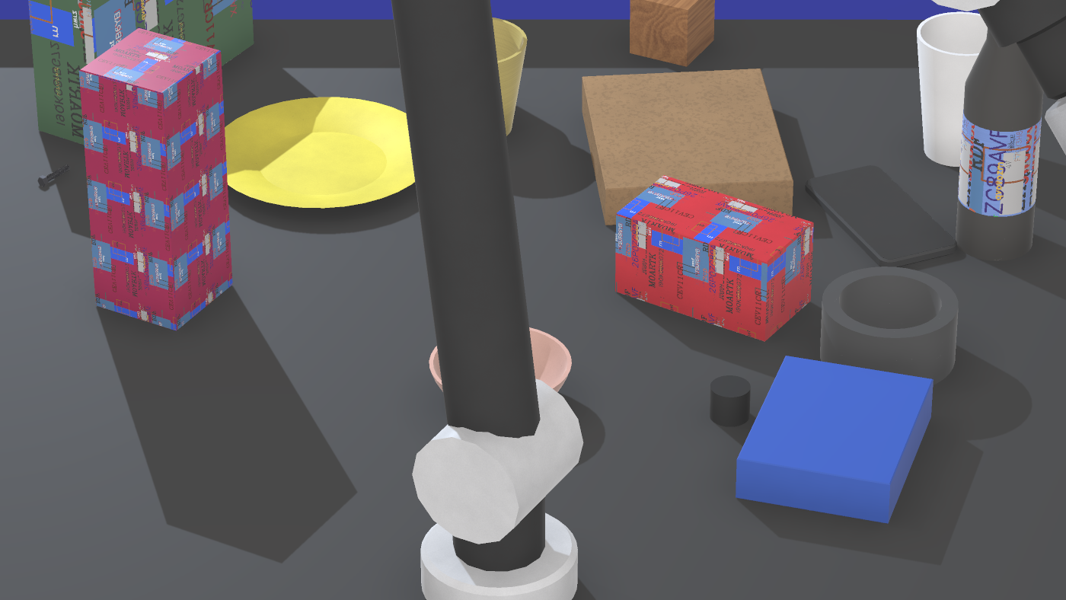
The estimated distance from the plate @ (320, 152) to the cap @ (729, 400) is 51cm.
A string stretched from the spot at (623, 161) to the spot at (1019, 178) would measure 32cm.
The spot at (678, 221) sits 298cm from the camera.
Taking depth into account, the box @ (157, 177) and the spot at (950, 69) are 65cm apart.
